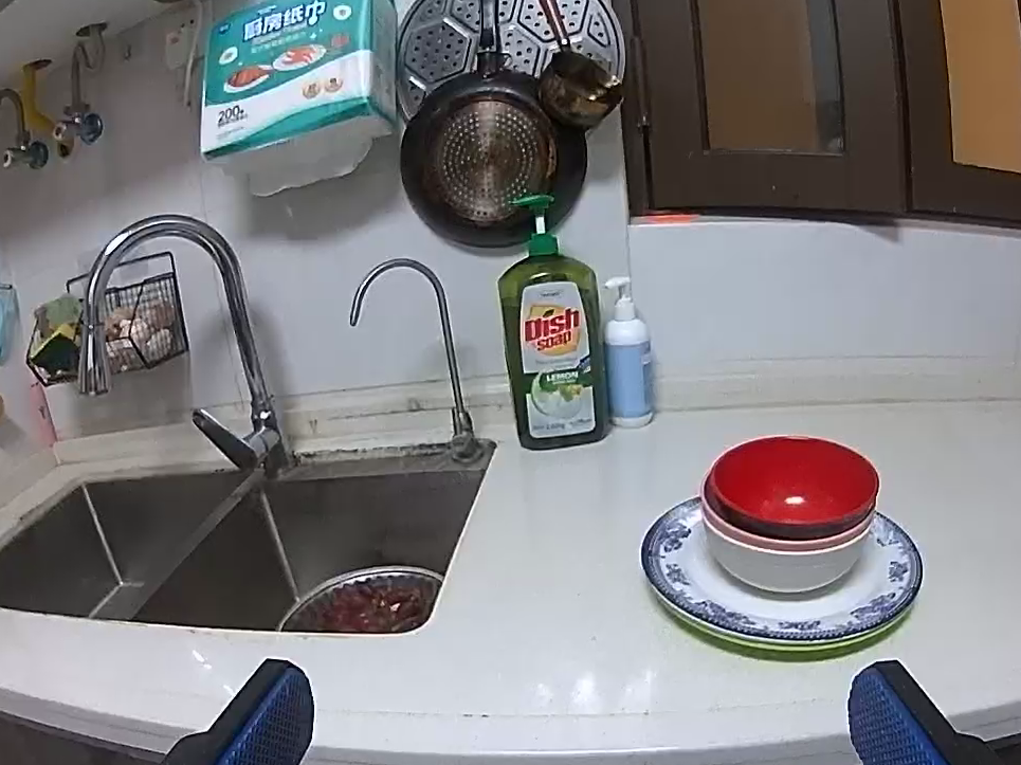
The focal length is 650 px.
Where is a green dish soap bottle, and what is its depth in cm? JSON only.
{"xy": [549, 297], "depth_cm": 68.5}
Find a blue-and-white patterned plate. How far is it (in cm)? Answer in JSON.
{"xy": [685, 575], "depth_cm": 47.3}
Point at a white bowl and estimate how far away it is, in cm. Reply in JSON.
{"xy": [773, 570], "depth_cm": 41.6}
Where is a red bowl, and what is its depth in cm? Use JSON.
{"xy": [779, 489], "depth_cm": 48.2}
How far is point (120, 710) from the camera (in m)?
0.383
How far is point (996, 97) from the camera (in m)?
0.703
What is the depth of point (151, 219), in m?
0.609
